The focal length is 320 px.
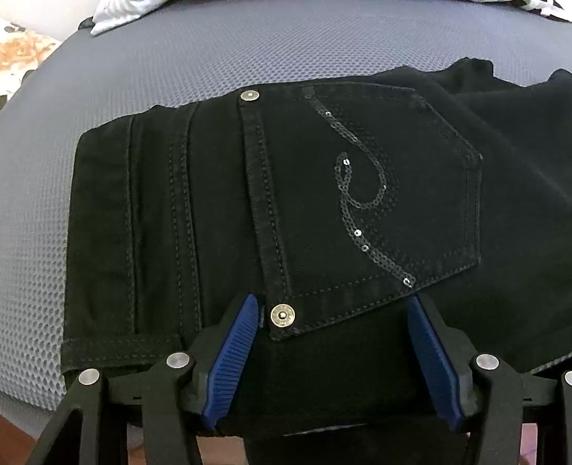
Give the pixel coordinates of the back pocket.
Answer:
[371, 201]

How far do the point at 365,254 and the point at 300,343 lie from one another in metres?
0.04

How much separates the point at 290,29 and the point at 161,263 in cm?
29.2

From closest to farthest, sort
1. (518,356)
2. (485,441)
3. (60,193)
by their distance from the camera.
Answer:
(485,441)
(518,356)
(60,193)

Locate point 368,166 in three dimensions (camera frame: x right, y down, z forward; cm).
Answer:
(3.9, -3.1, 14.5)

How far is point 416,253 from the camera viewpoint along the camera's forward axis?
0.12m

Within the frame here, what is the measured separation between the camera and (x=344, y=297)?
0.385 ft

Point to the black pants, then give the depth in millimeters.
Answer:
(309, 206), 137 millimeters

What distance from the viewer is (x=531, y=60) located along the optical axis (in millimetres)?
256

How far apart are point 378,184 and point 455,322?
7.1 cm

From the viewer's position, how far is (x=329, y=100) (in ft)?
0.52

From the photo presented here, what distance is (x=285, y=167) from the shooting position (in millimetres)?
144

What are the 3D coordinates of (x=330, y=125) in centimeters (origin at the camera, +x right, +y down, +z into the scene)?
(2.2, -5.4, 15.4)

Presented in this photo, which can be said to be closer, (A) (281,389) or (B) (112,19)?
(A) (281,389)

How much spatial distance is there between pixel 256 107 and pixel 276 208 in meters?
0.06

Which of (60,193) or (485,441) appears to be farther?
(60,193)

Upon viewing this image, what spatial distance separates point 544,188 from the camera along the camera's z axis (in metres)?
0.13

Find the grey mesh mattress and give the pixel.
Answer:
(19, 185)

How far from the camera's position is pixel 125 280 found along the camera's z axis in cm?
11.9

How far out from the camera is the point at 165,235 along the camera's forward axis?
0.13 m
